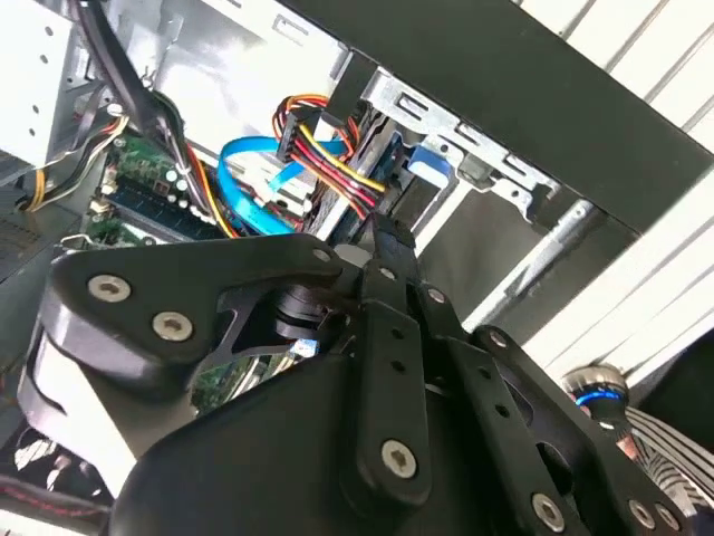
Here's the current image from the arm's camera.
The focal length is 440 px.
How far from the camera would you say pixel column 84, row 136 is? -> Depth: 0.256 m.
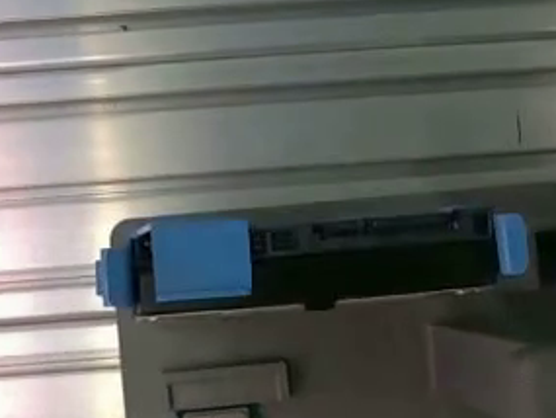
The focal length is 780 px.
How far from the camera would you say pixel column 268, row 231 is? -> Depth: 0.212 m.
